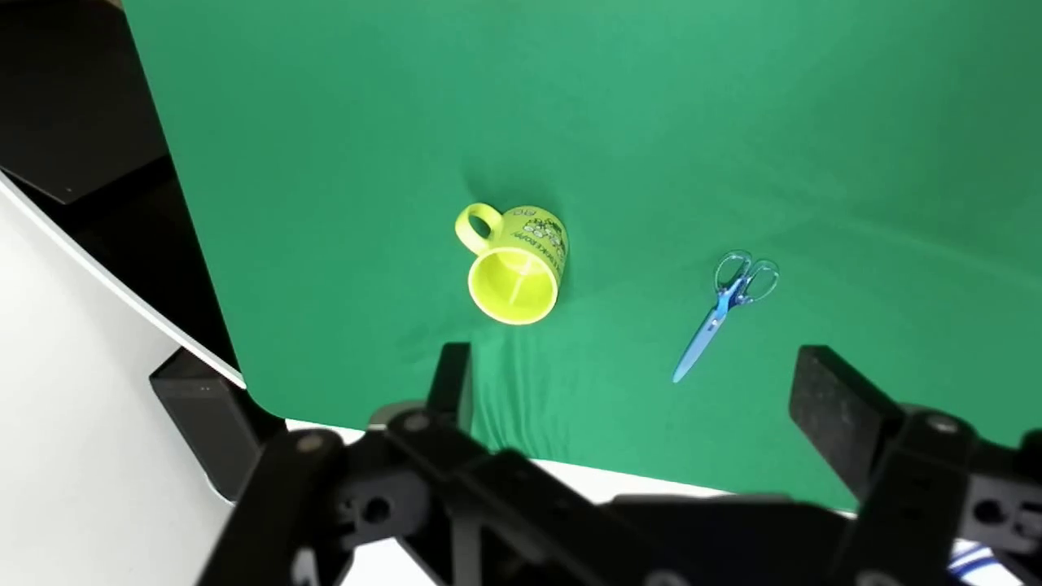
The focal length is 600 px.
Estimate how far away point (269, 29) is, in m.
0.578
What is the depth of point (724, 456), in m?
0.766
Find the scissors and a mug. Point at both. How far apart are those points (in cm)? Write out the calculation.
Scissors: pixel (758, 271), depth ≈ 61.5 cm
Mug: pixel (523, 249), depth ≈ 56.7 cm
Offset in the image plane ≈ 24.3 cm
Depth offset = 61.5 - 56.7 = 4.8 cm
Straight-line distance = √(offset in the image plane² + depth offset²) = √(24.3² + 4.8²) = 24.8 cm
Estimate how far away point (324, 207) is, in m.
0.677
